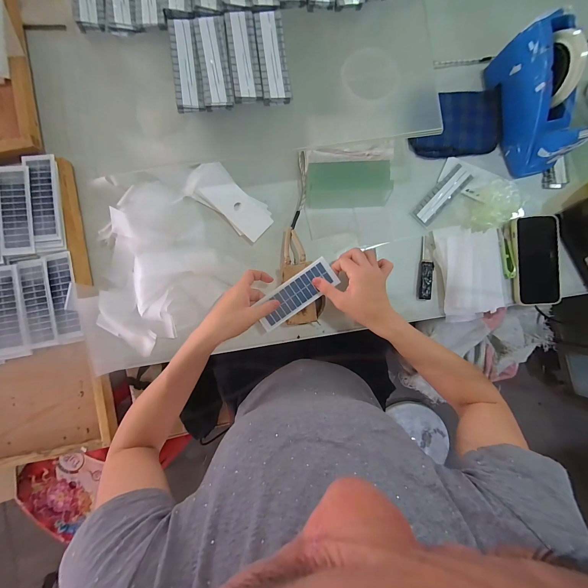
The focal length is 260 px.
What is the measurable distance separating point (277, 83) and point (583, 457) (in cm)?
195.5

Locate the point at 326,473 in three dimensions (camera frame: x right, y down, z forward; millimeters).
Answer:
(30, 166, 242)

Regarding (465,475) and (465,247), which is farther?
(465,247)

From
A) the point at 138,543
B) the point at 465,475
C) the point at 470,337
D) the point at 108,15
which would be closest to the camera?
the point at 138,543

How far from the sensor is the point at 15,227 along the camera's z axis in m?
0.434

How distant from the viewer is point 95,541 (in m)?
0.219

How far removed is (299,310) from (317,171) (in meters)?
0.244

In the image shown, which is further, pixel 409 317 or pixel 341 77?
pixel 409 317

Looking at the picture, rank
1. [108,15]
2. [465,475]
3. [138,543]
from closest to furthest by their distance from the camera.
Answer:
[138,543] → [465,475] → [108,15]

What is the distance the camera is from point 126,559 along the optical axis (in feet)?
0.638

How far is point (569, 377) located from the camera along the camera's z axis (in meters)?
1.231

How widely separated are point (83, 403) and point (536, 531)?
61.2cm

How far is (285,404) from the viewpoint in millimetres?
340

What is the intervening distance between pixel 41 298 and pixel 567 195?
97.2 cm

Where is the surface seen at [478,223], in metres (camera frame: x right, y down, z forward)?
(0.338, -0.130, 0.480)

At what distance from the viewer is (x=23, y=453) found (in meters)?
0.433

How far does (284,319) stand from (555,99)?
22.03 inches

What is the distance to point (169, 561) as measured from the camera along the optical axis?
0.191 meters

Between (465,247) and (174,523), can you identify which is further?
(465,247)

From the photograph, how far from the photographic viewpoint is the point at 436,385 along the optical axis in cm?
40.0

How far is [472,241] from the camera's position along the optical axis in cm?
45.2

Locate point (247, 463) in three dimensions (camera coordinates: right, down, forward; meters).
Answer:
(-0.046, 0.167, 0.258)

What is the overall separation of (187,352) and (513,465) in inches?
15.07
